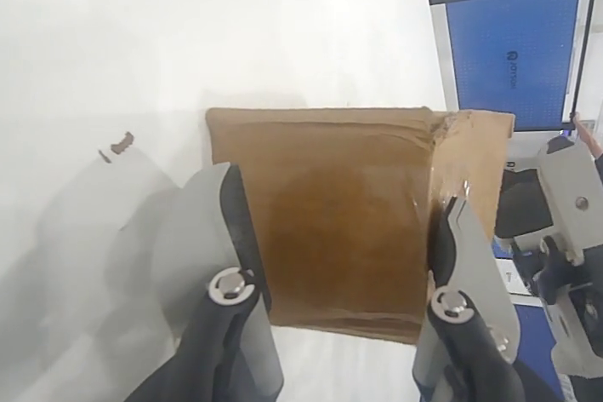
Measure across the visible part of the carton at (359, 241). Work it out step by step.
True span ~ 7.1 cm
Edges: (359, 108), (359, 336)
Span in the image = 336 - 108 = 228 px
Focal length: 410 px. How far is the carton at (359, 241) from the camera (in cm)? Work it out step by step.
Depth = focal length * true span / span in the image = 410 * 7.1 / 228 = 12.8 cm
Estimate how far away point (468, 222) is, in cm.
11.4
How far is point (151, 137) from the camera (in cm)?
12.2
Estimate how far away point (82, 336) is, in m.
0.10
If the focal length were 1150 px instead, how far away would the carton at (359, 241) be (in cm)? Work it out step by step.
Depth = focal length * true span / span in the image = 1150 * 7.1 / 228 = 35.8 cm
